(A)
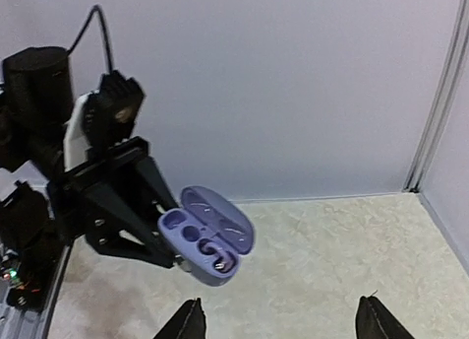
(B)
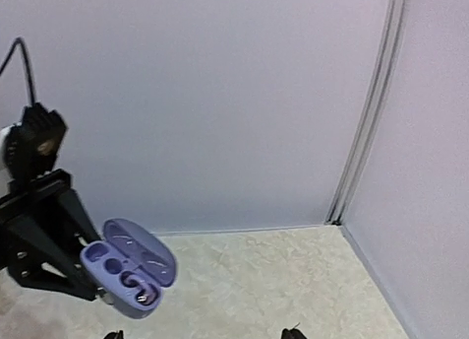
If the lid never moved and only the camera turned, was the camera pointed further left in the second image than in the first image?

no

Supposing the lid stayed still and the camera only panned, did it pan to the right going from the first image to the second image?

yes

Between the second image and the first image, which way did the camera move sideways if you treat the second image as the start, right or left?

left

